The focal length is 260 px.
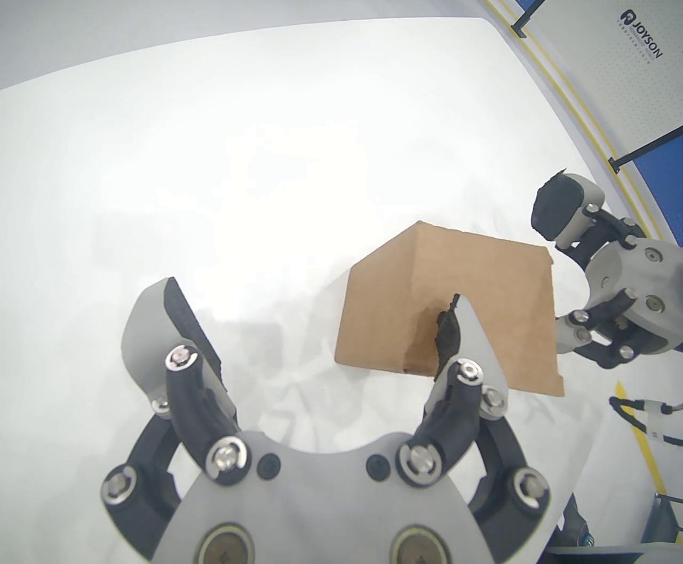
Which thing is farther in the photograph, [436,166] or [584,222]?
[436,166]

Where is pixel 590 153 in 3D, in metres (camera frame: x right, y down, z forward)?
(2.042, -1.025, 1.800)

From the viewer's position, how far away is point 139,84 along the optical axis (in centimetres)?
18.0

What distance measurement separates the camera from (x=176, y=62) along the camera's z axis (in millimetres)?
194

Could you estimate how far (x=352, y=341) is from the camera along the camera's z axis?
169 millimetres

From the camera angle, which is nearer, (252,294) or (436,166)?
(252,294)

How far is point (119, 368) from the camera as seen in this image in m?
0.146

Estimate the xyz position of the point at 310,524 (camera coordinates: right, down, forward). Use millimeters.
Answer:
(-3, 46, 47)

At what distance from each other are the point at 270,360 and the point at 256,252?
0.256ft

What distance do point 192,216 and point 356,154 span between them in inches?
6.18

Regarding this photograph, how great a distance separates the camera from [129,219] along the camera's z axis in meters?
0.163

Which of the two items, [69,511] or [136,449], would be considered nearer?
[136,449]

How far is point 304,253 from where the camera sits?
0.660 feet

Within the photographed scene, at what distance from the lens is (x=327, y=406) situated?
0.604 feet

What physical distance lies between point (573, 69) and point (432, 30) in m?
2.711

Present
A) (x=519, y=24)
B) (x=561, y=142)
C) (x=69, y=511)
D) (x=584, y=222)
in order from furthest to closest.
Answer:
(x=519, y=24)
(x=561, y=142)
(x=584, y=222)
(x=69, y=511)

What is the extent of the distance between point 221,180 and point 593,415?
0.500 meters

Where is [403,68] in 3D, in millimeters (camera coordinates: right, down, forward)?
(91, -259, 291)

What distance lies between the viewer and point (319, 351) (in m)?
0.191

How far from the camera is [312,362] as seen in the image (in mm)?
187

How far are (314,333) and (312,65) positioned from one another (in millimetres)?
258

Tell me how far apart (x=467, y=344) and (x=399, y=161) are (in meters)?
0.224

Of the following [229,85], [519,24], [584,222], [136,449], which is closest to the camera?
[136,449]
